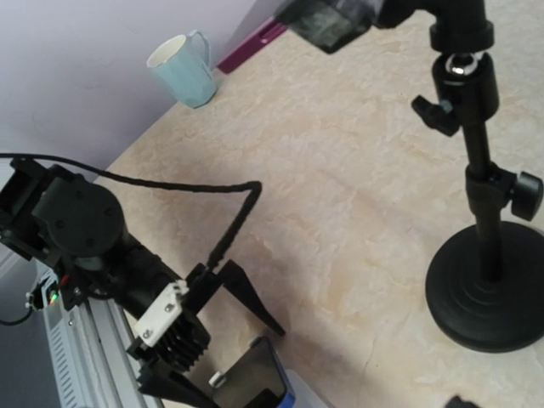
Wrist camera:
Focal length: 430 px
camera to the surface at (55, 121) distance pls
75.0 centimeters
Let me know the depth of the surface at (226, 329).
43.5 centimeters
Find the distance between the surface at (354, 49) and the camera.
61.9 centimeters
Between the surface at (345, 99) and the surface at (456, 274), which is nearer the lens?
the surface at (456, 274)
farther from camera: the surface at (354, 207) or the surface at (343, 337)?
the surface at (354, 207)
